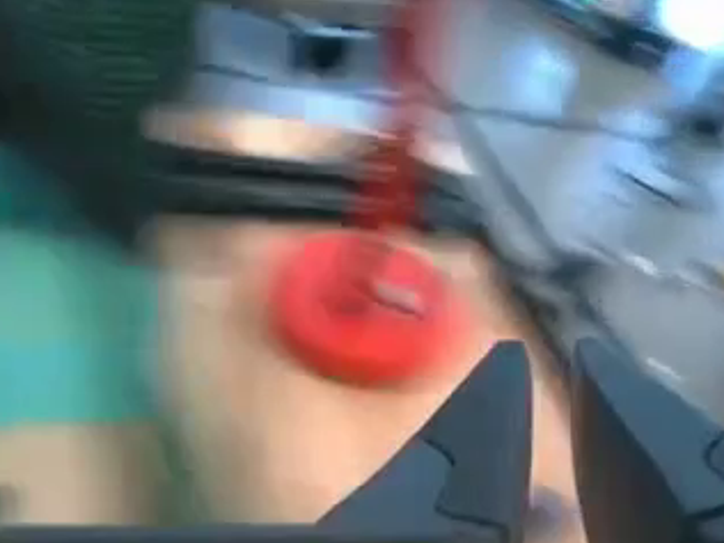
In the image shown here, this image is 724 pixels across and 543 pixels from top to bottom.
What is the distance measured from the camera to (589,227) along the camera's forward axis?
262.2cm

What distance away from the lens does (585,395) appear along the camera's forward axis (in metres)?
0.093

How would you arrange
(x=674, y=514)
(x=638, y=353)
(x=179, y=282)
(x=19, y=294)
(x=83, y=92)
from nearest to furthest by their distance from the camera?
(x=674, y=514), (x=83, y=92), (x=19, y=294), (x=179, y=282), (x=638, y=353)

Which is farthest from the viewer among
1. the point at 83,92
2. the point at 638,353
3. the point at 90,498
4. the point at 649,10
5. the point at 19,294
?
the point at 649,10

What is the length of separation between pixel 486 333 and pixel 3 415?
332 millimetres

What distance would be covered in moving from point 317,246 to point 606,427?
0.502 metres

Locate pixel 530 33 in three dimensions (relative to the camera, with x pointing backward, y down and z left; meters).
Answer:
(-4.231, -1.397, -0.987)

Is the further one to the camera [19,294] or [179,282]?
[179,282]

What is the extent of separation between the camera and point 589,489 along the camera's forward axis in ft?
0.307

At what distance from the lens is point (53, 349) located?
0.481 meters

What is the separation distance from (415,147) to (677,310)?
2.140m

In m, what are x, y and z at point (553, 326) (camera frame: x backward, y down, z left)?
(-0.597, 0.045, -0.157)

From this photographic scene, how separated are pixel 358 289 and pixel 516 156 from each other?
2502 mm

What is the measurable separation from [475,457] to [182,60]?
12.4cm

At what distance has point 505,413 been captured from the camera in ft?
0.259

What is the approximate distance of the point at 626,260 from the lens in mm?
2511

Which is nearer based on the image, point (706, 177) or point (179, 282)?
point (179, 282)

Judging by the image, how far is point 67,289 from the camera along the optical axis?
521 mm

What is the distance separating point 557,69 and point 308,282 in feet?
11.980

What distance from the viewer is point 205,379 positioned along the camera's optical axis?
492 millimetres

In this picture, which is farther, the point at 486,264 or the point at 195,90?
the point at 486,264

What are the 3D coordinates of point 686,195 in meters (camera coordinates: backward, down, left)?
(-3.061, -0.327, -1.407)

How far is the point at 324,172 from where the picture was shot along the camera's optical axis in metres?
0.690
